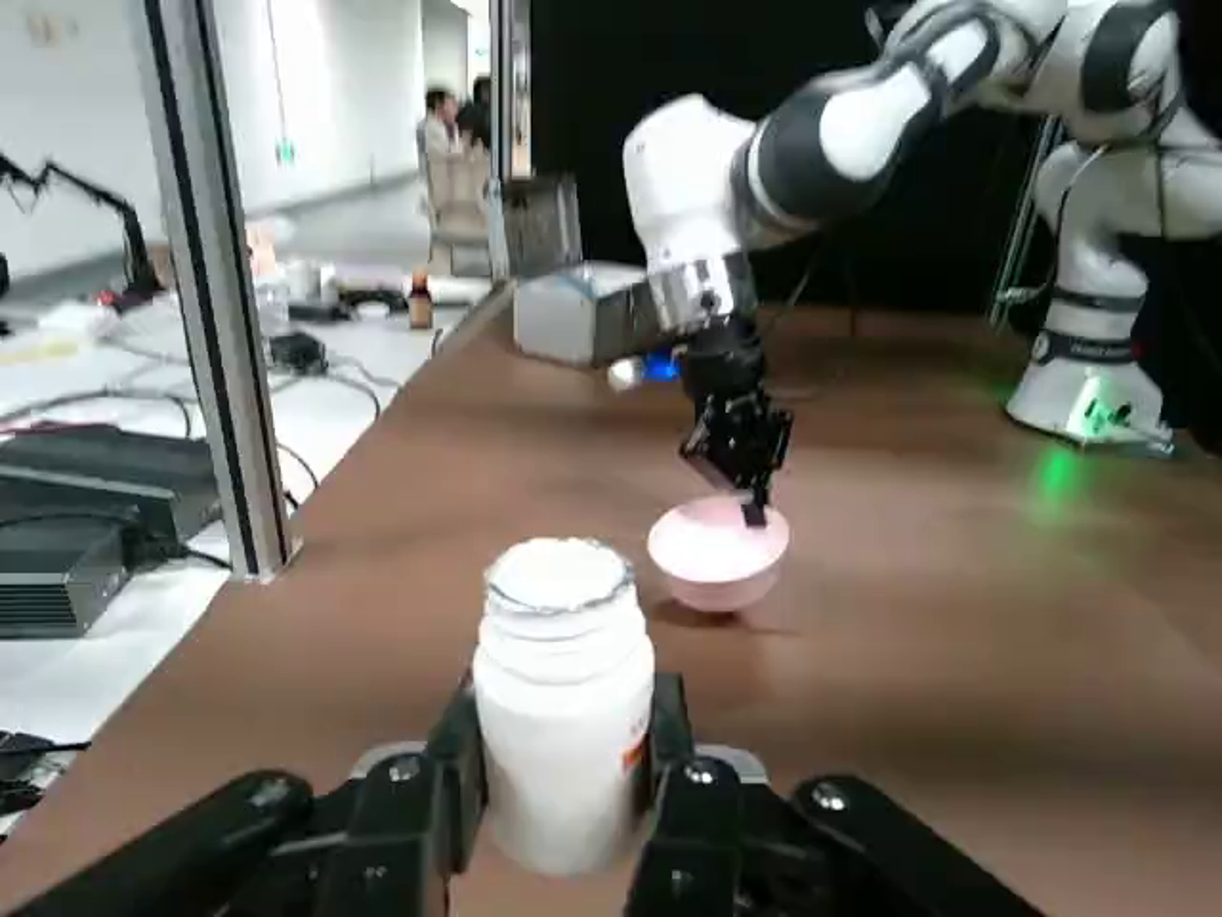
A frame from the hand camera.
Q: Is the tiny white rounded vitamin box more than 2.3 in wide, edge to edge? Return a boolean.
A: False
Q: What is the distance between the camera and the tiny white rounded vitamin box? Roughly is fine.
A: 5 in
